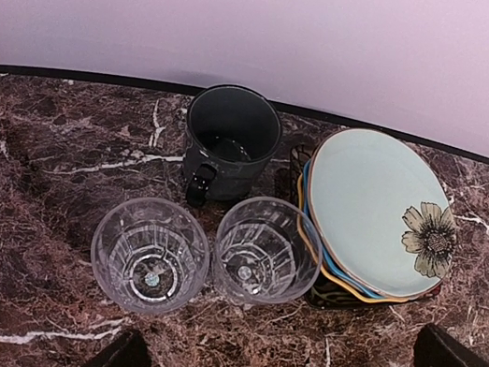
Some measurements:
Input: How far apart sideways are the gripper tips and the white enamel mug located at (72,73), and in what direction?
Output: I don't see the white enamel mug anywhere in the frame.
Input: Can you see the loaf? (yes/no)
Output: No.
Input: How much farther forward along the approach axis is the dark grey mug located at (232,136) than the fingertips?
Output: I'd say 11.2 in.
